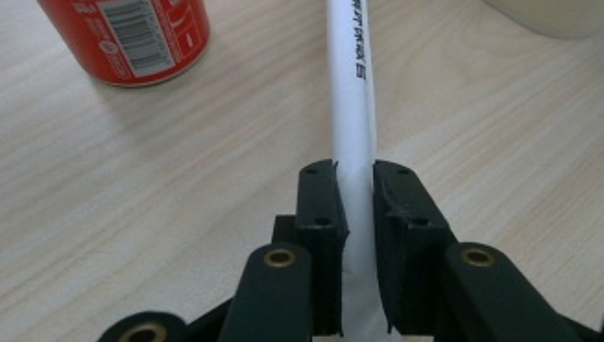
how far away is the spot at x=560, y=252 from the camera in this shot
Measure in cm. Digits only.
13.0
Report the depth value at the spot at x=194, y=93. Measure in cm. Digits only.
16.6
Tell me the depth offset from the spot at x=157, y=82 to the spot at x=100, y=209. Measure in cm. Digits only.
-2.4
